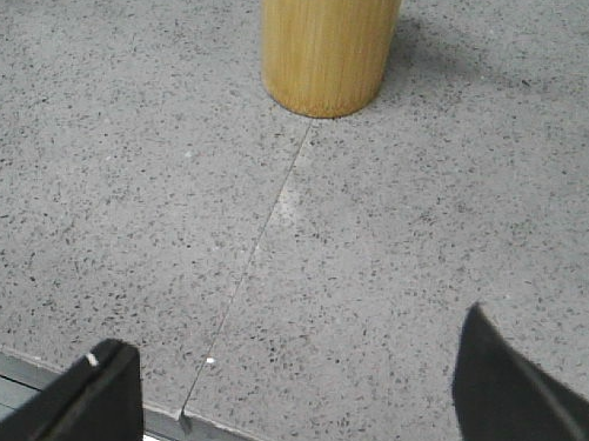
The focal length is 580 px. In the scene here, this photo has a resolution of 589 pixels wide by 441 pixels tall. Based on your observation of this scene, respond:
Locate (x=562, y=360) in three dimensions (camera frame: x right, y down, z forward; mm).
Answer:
(131, 68, 289)

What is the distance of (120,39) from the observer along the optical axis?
0.401m

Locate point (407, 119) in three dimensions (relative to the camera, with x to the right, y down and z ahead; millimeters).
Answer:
(72, -64, 371)

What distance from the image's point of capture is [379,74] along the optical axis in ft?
1.184

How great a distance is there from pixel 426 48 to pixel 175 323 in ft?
0.843

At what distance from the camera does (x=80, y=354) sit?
0.922 ft

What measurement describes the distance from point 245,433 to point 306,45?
0.204m

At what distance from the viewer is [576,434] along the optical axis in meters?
0.076

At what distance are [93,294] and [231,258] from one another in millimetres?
73

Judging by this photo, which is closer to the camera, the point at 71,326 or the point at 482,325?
the point at 482,325

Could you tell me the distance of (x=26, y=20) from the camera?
1.338 ft

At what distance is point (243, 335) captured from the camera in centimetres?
28.9

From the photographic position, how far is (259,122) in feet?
1.197

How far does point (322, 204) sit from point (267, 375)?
105 mm

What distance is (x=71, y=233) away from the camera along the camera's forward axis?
1.041ft

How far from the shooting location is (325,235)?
322 millimetres

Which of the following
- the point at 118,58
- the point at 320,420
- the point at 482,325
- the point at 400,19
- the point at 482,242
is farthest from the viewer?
the point at 400,19

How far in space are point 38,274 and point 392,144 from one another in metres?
0.217

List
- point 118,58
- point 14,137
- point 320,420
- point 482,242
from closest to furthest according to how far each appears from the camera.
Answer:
point 320,420, point 482,242, point 14,137, point 118,58

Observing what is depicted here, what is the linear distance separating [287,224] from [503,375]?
236 millimetres

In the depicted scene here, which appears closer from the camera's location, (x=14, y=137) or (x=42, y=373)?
(x=42, y=373)

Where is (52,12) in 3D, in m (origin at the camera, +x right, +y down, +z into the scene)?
(-0.173, -0.149, 0.413)

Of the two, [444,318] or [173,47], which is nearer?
[444,318]
